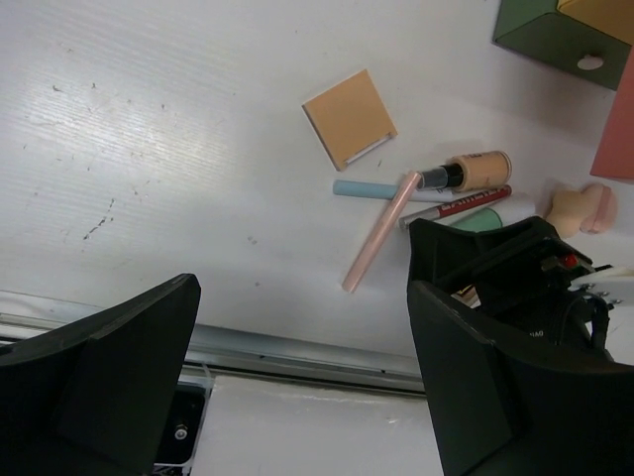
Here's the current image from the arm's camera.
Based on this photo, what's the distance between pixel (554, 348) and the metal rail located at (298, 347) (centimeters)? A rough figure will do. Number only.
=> 32
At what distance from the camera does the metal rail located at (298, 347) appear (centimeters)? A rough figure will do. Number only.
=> 38
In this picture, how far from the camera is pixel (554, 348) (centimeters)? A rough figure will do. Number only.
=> 8
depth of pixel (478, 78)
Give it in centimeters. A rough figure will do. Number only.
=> 39
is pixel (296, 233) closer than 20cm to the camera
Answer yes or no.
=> no
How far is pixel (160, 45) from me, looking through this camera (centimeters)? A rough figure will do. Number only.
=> 31
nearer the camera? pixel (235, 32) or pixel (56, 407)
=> pixel (56, 407)
